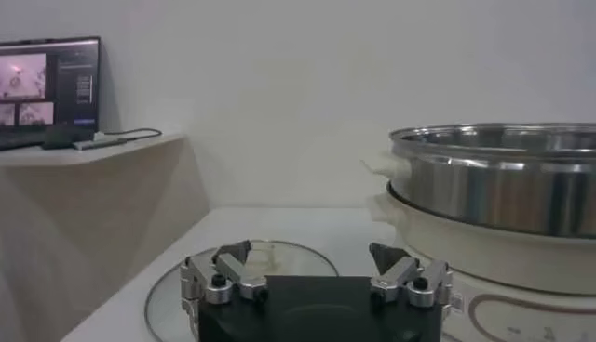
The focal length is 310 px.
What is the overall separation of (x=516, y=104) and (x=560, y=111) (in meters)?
0.09

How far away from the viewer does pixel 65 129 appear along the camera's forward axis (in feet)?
1.87

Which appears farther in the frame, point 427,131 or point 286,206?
point 286,206

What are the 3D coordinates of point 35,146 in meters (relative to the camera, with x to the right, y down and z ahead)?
(-0.526, -0.052, 0.604)

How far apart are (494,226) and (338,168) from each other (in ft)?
1.67

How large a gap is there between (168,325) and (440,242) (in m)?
0.36

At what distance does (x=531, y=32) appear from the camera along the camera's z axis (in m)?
0.65

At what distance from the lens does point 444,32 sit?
2.255 feet

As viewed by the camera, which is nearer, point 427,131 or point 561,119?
point 427,131

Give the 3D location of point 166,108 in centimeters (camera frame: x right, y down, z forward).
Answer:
(-35.6, -17.1, 81.5)

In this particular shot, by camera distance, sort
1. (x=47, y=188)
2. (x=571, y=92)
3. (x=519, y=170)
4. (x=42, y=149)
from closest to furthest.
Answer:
1. (x=519, y=170)
2. (x=42, y=149)
3. (x=571, y=92)
4. (x=47, y=188)

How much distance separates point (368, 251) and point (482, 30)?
0.55 meters

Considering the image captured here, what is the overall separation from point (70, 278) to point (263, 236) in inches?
29.26

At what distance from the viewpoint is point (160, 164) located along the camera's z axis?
0.84 metres

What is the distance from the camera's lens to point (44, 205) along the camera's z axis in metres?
0.92

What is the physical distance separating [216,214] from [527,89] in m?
0.77

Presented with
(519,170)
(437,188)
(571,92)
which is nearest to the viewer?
(519,170)

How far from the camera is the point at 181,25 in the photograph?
77.3 cm

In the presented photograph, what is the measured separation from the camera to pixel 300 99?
2.492 ft

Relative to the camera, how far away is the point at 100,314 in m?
0.44

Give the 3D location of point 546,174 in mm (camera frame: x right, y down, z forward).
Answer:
(200, 2, 245)

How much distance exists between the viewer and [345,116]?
2.460 feet
